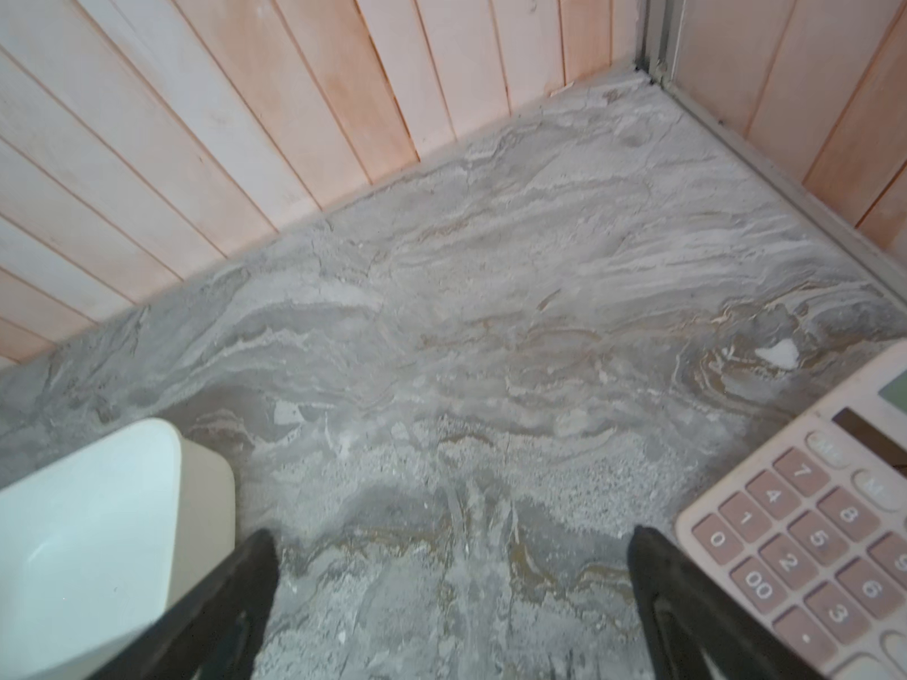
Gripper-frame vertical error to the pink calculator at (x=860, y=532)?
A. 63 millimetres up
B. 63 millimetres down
B
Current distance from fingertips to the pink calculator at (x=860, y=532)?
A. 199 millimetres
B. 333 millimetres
A
